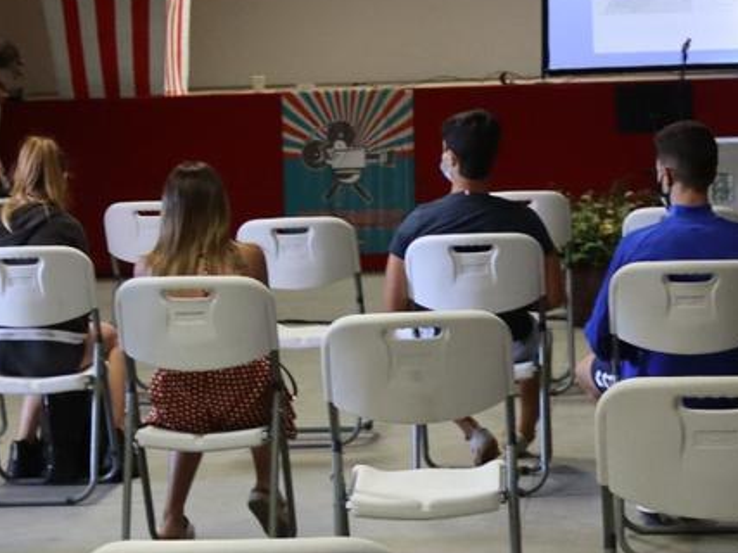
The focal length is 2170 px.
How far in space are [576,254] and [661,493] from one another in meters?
5.33

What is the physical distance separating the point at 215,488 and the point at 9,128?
6.37m

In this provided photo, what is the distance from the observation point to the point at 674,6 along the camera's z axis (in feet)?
45.4

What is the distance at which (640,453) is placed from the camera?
3.70m

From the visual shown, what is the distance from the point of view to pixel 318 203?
12625 millimetres

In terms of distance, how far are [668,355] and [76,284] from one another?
177 centimetres

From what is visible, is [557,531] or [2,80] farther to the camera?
[2,80]

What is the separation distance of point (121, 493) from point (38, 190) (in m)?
1.03

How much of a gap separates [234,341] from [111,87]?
307 inches

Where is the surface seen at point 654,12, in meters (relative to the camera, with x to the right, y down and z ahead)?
(1.83, -1.69, 13.88)

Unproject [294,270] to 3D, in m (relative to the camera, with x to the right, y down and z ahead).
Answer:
(-0.25, -0.02, 7.31)

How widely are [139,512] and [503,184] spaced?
6438mm

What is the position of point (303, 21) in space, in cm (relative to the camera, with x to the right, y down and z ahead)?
(-49, -190, 1606)

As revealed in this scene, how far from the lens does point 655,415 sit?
3.69 metres

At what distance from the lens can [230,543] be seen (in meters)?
2.63

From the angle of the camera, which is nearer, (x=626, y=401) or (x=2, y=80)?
(x=626, y=401)

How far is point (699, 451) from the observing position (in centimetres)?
369

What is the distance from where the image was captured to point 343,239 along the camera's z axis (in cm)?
733

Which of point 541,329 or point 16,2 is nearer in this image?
point 541,329

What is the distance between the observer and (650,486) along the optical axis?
146 inches

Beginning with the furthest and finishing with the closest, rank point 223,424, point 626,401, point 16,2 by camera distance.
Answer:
point 16,2 → point 223,424 → point 626,401

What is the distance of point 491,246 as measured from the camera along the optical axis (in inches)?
245

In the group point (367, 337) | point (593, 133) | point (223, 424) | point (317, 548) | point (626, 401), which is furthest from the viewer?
point (593, 133)
